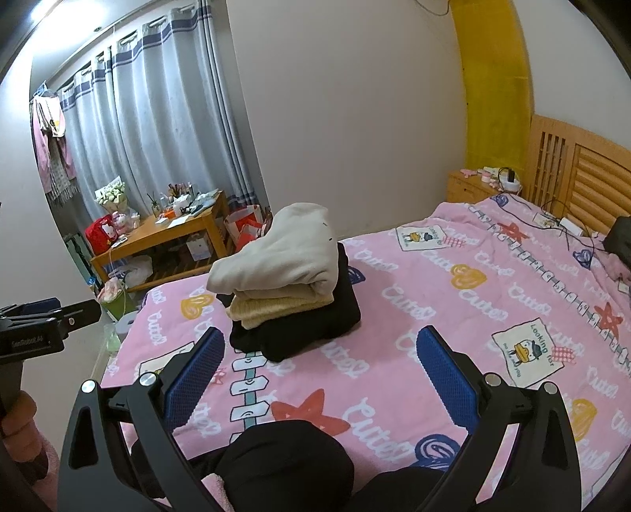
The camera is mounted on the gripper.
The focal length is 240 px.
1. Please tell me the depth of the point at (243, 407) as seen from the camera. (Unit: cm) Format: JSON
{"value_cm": 40}
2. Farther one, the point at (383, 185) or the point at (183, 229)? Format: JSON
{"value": "point at (383, 185)"}
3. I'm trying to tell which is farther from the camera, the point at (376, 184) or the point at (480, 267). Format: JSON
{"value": "point at (376, 184)"}
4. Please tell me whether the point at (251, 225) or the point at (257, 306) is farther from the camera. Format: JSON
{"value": "point at (251, 225)"}
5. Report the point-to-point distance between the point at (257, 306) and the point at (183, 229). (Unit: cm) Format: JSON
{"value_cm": 104}
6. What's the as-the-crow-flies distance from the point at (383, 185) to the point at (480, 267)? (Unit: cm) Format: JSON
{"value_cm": 102}
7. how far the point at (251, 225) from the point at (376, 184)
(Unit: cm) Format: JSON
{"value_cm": 88}
